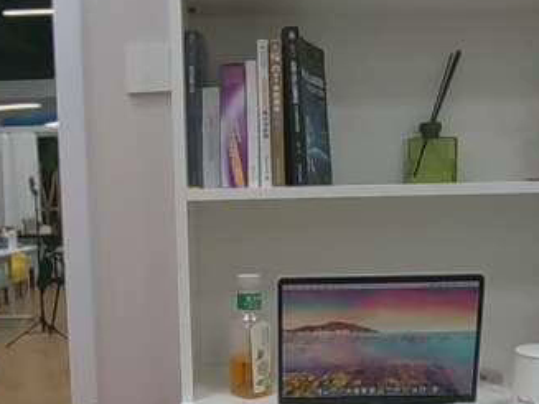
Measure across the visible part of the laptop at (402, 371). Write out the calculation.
Real span ~ 29.2 cm
Edges: (278, 373), (476, 370)
Apparent span = sqrt((476 - 278)**2 + (373 - 370)**2) = 198 px
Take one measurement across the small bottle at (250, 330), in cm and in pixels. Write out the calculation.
Real span ~ 20.4 cm
Edges: (250, 274), (250, 398)
Apparent span = 398 - 274 = 124 px
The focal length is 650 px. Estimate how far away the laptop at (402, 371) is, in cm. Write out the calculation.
Depth = focal length * real span / apparent span = 650 * 29.2 / 198 = 95.9 cm
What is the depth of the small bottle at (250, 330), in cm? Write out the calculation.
Depth = focal length * real span / apparent span = 650 * 20.4 / 124 = 106.9 cm
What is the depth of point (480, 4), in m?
1.16
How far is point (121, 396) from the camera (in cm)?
132.2
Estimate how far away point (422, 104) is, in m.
1.23
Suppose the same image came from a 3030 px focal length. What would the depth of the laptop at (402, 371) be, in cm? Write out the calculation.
Depth = focal length * real span / apparent span = 3030 * 29.2 / 198 = 446.8 cm
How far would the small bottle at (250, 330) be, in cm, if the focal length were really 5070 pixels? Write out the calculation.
Depth = focal length * real span / apparent span = 5070 * 20.4 / 124 = 834.1 cm
